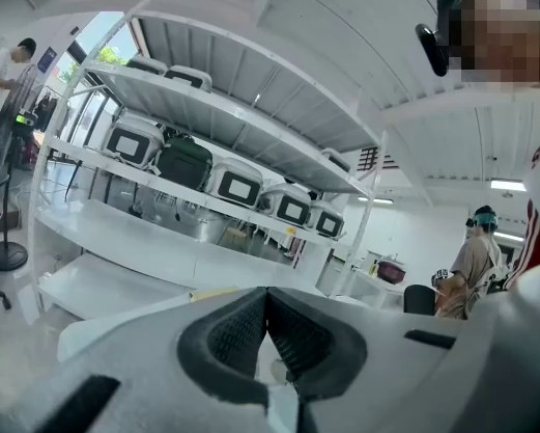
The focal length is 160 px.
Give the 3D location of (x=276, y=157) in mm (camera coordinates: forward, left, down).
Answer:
(1075, -46, -426)

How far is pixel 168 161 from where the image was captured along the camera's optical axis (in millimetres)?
702

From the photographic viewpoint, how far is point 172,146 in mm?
698

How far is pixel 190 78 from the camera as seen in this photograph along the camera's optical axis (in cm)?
61.9

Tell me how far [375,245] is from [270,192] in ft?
14.215

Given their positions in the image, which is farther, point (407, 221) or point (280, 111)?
point (407, 221)

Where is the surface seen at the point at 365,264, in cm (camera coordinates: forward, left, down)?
(347.5, -236.3, 119.7)

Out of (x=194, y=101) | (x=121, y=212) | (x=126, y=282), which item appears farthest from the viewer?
(x=121, y=212)

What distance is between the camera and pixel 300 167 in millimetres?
1107

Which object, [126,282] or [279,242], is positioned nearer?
[126,282]

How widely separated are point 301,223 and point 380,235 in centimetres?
413.5

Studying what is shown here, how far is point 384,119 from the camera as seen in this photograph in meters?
1.652

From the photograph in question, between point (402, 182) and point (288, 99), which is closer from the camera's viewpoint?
point (288, 99)

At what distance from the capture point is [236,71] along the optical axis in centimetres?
78.9

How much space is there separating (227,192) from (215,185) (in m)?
0.079

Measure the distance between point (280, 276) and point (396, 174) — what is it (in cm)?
394.5

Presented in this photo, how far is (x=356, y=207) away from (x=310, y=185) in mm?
4108

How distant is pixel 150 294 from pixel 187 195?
17.45 inches

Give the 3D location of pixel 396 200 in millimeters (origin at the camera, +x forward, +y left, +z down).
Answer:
(3776, -3627, -413)

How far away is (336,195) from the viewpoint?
1413mm

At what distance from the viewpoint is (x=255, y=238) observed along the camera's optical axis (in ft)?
13.476

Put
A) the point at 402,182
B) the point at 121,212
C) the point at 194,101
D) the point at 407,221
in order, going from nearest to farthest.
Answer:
the point at 194,101 → the point at 121,212 → the point at 402,182 → the point at 407,221

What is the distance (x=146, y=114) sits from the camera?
855mm
